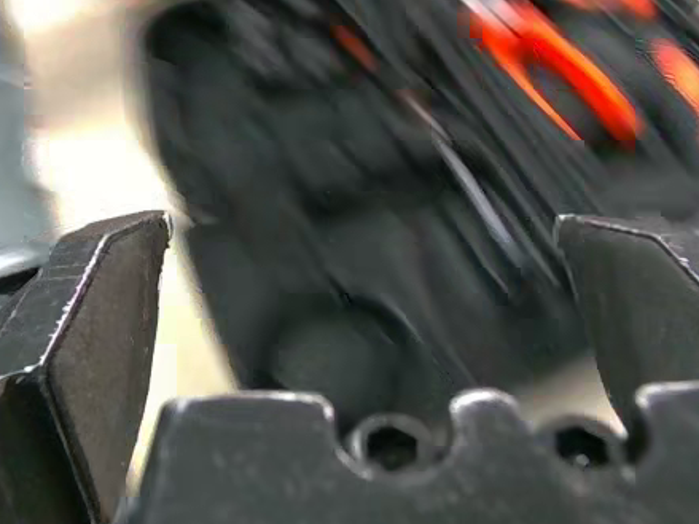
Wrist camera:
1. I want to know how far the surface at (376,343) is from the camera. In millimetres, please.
Somewhere near 221 millimetres.
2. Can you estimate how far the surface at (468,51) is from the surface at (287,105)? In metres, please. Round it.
I'd say 0.09 metres.
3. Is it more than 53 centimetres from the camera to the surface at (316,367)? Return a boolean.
false
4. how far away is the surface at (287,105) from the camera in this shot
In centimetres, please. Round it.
29 centimetres from the camera.
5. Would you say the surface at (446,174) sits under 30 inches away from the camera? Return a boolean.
true
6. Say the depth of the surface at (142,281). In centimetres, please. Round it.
Depth: 9 centimetres.
